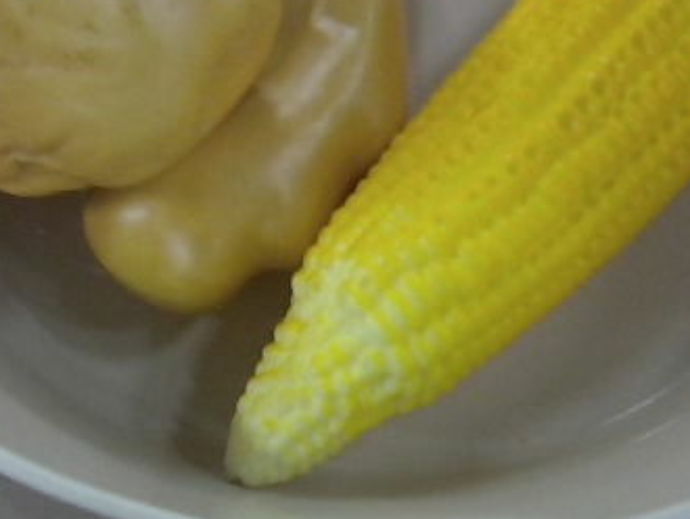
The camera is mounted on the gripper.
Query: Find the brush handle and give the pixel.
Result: I don't see the brush handle anywhere in the frame.
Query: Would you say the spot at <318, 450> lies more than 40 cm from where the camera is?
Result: no
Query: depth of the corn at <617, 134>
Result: The depth is 16.6 cm.
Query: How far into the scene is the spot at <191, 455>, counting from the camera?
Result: Somewhere near 17.7 cm.
